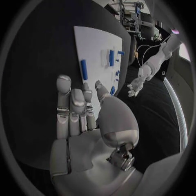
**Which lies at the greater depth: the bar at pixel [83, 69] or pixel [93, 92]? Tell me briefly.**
As for the bar at pixel [83, 69] and pixel [93, 92], the farther away is pixel [93, 92].

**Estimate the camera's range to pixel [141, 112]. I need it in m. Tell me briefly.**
In camera coordinates, pixel [141, 112] has a depth of 0.834 meters.

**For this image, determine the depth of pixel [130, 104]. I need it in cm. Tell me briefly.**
The z-distance from the camera to pixel [130, 104] is 99.3 centimeters.

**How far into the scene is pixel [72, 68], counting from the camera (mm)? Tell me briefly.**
Looking through the camera, pixel [72, 68] is about 146 millimeters away.

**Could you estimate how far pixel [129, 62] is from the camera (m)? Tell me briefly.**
From the lens, pixel [129, 62] is about 1.222 meters away.

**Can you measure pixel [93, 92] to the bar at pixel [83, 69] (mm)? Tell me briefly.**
The straight-line distance between pixel [93, 92] and the bar at pixel [83, 69] is 112 millimeters.

